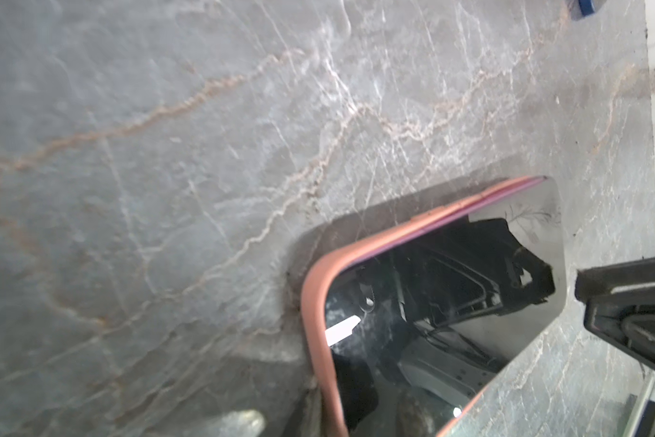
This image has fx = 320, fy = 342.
From the camera's perspective on the wrist, up or down to point at the salmon phone case near <367, 248>? Answer in JSON.
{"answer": "up"}
How far forward must the end effector still travel before its fingertips draw level with the salmon phone case near <367, 248>? Give it in centimeters. Answer in JSON.
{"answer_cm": 2.2}
